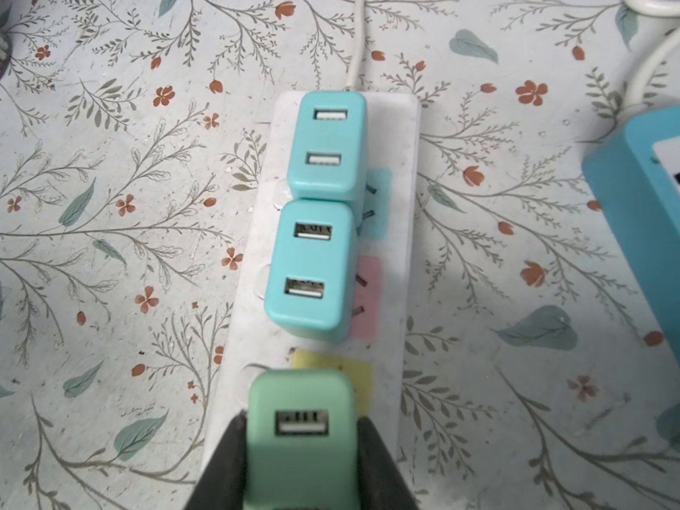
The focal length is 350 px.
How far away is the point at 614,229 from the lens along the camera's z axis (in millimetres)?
183

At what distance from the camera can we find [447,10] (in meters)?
0.23

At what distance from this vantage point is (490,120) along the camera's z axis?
206 millimetres

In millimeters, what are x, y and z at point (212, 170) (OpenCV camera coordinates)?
(-82, -51, 210)

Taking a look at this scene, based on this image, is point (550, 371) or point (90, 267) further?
point (90, 267)

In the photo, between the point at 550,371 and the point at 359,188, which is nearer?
the point at 359,188

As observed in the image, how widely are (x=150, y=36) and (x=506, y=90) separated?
254 mm

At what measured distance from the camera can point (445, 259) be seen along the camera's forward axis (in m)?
0.19

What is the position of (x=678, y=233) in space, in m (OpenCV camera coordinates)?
(0.134, -0.009, 0.154)

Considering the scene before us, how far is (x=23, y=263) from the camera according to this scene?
0.20 m

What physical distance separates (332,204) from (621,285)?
0.15 m

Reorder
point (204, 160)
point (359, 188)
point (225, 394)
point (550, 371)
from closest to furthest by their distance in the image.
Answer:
point (359, 188), point (225, 394), point (550, 371), point (204, 160)

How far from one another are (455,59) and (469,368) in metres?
0.17

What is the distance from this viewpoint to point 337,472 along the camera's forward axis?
0.260ft

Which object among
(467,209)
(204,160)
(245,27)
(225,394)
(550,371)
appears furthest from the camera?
(245,27)

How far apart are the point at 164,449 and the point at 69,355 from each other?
7.8 cm

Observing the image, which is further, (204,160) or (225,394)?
(204,160)

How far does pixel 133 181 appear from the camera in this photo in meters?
0.21

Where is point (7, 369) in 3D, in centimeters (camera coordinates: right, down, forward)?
(-19.5, 6.3, 18.5)

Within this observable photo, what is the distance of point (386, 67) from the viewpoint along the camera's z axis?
221 mm

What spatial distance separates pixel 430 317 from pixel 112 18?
31.8 cm

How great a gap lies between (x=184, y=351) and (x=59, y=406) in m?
0.08

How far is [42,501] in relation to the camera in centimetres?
16.6
